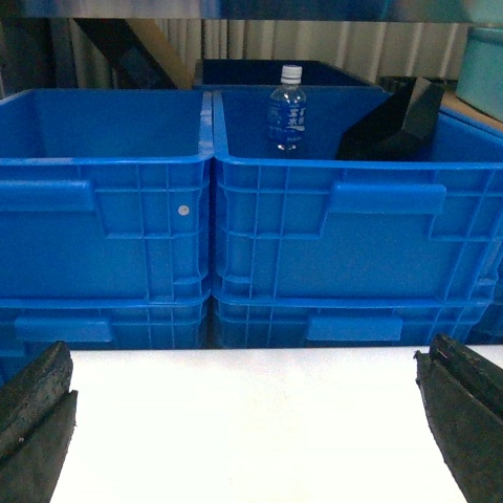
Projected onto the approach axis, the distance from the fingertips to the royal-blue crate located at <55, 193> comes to 27.1 cm.
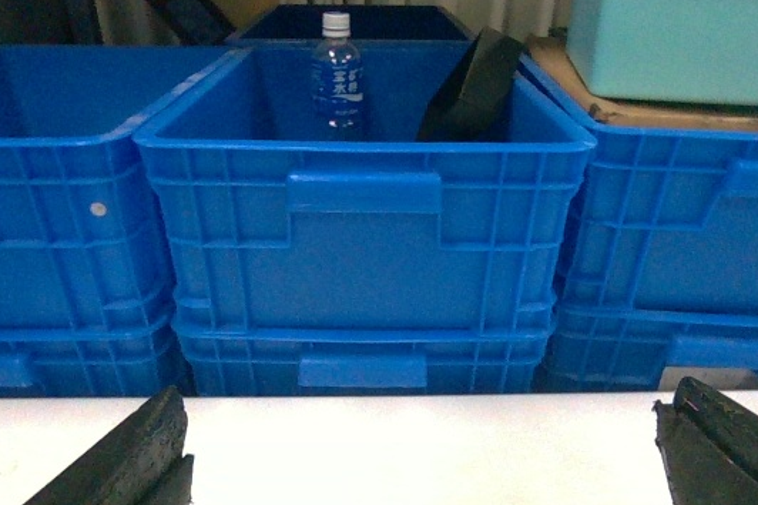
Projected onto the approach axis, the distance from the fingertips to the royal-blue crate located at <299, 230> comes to 29.2 cm.
